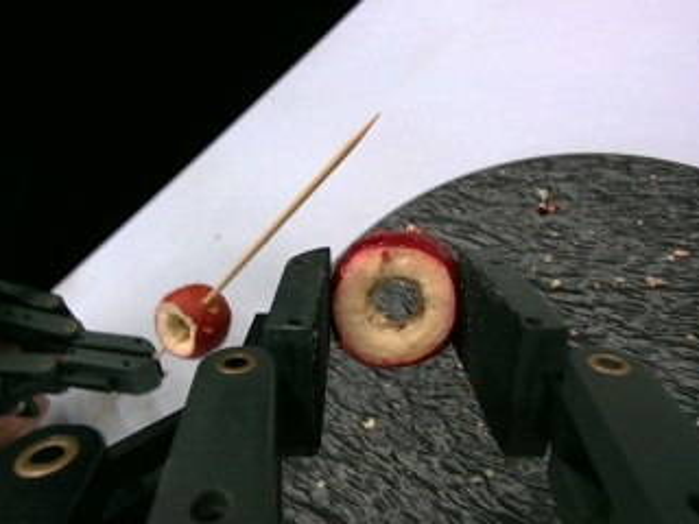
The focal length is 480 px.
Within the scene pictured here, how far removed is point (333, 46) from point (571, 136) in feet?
1.10

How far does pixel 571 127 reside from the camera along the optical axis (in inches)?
9.87

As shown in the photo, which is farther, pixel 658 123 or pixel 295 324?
pixel 658 123

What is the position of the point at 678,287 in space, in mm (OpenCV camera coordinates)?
(112, 9, 159)

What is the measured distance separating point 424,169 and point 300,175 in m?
0.11

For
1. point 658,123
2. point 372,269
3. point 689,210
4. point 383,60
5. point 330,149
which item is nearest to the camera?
point 372,269

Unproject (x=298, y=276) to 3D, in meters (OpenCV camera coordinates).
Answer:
(-0.010, 0.003, 0.097)

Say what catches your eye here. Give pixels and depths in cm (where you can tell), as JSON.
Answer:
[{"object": "skewer", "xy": [298, 201]}, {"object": "cored ring", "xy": [394, 298]}, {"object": "plate", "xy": [634, 271], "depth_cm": 17.1}, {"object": "threaded fruit", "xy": [188, 322], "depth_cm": 19.2}]

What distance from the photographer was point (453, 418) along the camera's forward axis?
0.18 m

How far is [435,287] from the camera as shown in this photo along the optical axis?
0.10 metres

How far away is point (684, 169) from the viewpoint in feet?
0.57

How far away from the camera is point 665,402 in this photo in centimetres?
6.1

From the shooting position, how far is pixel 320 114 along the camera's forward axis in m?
0.42

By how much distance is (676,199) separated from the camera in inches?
6.80

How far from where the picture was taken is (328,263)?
11.5 centimetres

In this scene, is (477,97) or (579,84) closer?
(579,84)

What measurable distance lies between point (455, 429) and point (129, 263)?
1.138 feet

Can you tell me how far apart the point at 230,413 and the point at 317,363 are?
0.072 feet
